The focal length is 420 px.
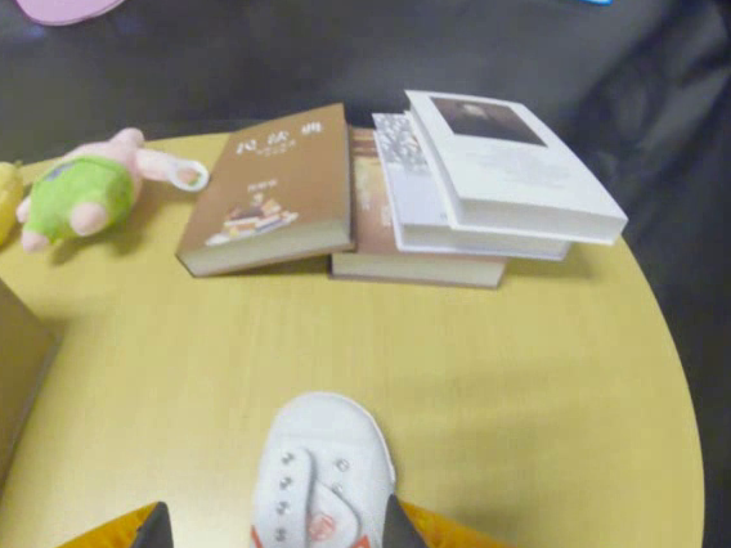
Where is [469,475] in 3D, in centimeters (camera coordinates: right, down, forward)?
(8.5, 16.6, 27.7)

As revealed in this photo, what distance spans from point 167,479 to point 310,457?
0.12m

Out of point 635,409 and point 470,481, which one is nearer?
point 470,481

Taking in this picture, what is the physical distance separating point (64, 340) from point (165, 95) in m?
0.57

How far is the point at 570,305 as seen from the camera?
39.7 centimetres

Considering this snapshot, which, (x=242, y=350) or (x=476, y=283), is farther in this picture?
(x=476, y=283)

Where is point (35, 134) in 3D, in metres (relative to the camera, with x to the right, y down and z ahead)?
(-0.651, -0.389, 0.647)

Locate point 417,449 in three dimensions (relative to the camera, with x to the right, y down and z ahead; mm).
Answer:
(44, 147, 290)

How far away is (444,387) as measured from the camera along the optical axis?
0.33 meters

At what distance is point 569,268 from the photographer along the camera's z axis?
43.1 cm

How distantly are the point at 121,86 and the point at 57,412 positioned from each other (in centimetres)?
67.9

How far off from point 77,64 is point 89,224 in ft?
1.69

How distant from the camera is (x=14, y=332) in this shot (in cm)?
27.3

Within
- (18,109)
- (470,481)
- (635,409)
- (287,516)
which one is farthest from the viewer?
(18,109)

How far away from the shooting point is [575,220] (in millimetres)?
336

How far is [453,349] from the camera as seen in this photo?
0.35 meters

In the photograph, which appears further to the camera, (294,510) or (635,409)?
(635,409)

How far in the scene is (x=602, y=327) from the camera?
38.3 centimetres

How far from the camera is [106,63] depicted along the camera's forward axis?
22.83 inches

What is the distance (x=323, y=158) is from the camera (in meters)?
0.43

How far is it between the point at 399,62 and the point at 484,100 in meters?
0.20

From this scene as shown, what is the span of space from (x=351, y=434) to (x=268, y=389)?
0.10 m

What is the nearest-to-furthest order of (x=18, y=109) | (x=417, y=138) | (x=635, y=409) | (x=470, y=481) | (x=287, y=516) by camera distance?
(x=287, y=516), (x=470, y=481), (x=635, y=409), (x=417, y=138), (x=18, y=109)
